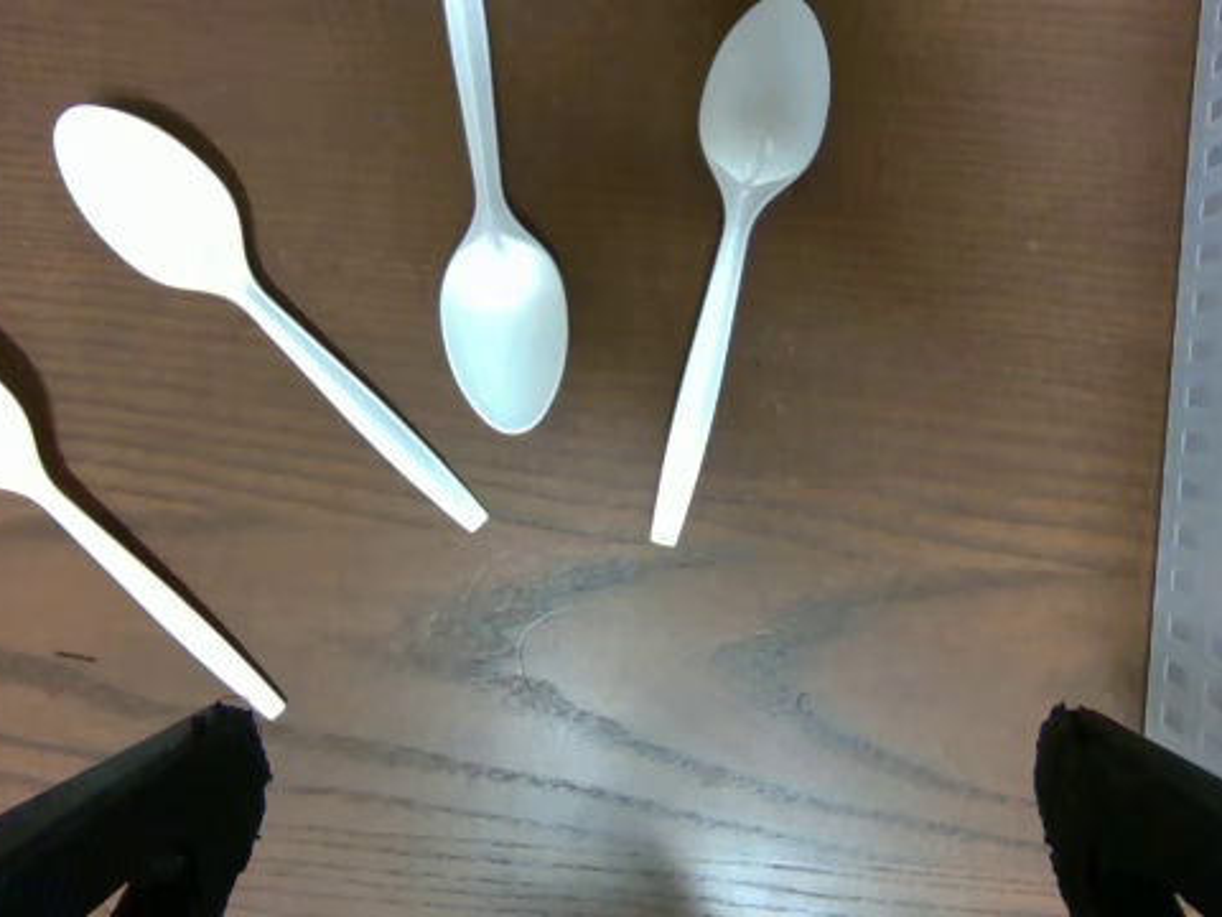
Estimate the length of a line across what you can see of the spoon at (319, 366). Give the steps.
True size ≈ 17.2 cm
Endpoints: (65, 112), (479, 526)
Size in the image = √((479 - 65)² + (526 - 112)²) = 585 px
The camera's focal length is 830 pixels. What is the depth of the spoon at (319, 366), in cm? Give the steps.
Depth = focal length · true size / size in the image = 830 · 17.2 / 585 = 24.4 cm
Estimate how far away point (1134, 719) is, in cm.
25.6
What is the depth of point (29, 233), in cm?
25.5
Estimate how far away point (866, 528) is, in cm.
25.4
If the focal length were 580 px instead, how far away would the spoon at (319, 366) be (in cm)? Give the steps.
Depth = focal length · true size / size in the image = 580 · 17.2 / 585 = 17.1 cm
